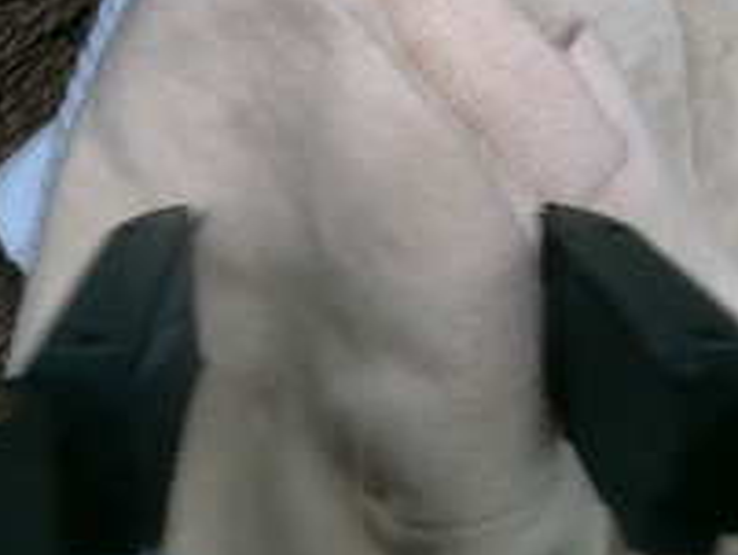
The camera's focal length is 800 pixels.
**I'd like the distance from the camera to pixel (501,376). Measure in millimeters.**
92 millimeters

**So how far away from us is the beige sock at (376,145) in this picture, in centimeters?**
9 centimeters

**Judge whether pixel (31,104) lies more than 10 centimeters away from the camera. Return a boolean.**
true

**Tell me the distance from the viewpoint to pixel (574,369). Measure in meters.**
0.09 meters

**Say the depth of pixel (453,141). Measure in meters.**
0.09 meters

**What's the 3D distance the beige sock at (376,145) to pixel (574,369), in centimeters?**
3 centimeters

